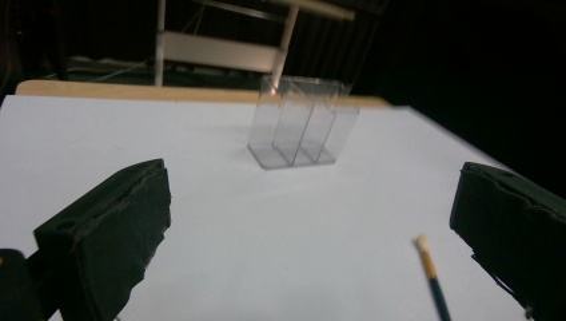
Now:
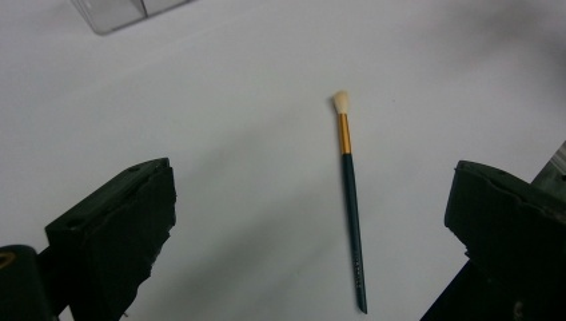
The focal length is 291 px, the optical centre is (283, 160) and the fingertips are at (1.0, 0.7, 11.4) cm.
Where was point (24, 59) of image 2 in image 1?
[219, 171]
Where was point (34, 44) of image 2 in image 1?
[225, 165]
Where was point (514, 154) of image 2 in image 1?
out of view
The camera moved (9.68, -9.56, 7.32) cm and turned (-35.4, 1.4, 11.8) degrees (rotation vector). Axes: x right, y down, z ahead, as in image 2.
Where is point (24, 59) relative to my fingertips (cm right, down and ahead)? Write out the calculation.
Match in image 1: (219, 171)
Lens distortion: small
With the camera's turn undone = (219, 171) rotated by (35.4, -1.4, -11.8) degrees = (182, -12)
Shift in x = 182 - 24 = 158 px
Pixels from centre = 182 - 283 = -101 px
Depth = (focal length × move right - pixels from centre × move ahead) / shift = (291 × 9.68 - (-101) × 7.32) / 158 = (2816.88 - (-739.32)) / 158 = 3556.2 / 158 = 22.5 cm
Right of the camera ≈ -20.2 cm
Down from the camera ≈ -7.9 cm
Offset = (right, down, depth) - fingertips = (-20.2, -7.9, 22.5) - (1.0, 0.7, 11.4) = (-21.2, -8.6, 11.1) cm
Between the fingers? no
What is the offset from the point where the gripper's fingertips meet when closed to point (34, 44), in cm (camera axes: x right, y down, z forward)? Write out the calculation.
Match in image 1: (225, 165)
Lens distortion: small
With the camera's turn undone = (225, 165) rotated by (35.4, -1.4, -11.8) degrees = (187, -21)
Shift in x = 187 - 34 = 153 px
Pixels from centre = 187 - 283 = -96 px
Depth = (focal length × move right - pixels from centre × move ahead) / shift = (291 × 9.68 - (-96) × 7.32) / 153 = (2816.88 - (-702.72)) / 153 = 3519.6 / 153 = 23.0 cm
Right of the camera ≈ -19.9 cm
Down from the camera ≈ -9.3 cm
Offset = (right, down, depth) - fingertips = (-19.9, -9.3, 23.0) - (1.0, 0.7, 11.4) = (-20.9, -10.0, 11.6) cm
Between the fingers? no
